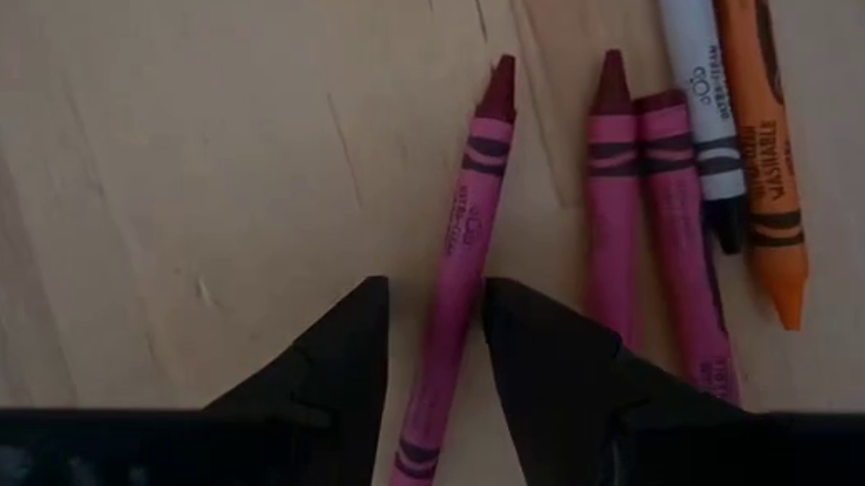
Which lateral direction should the pink crayon located at 614,190 be displaced in so that it is horizontally centred in the frame, the camera remaining stationary? -> left
To keep away from the magenta crayon located at 669,153, should the gripper head left or head right? -> left
